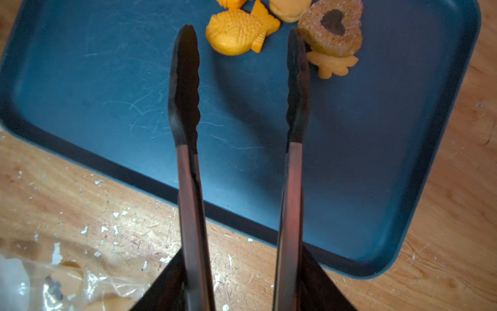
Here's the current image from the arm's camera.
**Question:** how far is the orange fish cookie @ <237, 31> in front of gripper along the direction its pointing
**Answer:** Roughly 10.8 centimetres.

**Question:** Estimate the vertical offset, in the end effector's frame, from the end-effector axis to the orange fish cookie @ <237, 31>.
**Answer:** Up: 10.6 centimetres.

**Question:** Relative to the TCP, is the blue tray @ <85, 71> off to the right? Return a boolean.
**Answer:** False

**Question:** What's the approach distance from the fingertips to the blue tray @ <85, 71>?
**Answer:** Roughly 10.9 centimetres.

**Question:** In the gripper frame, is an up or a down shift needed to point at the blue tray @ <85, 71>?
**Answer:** Up.

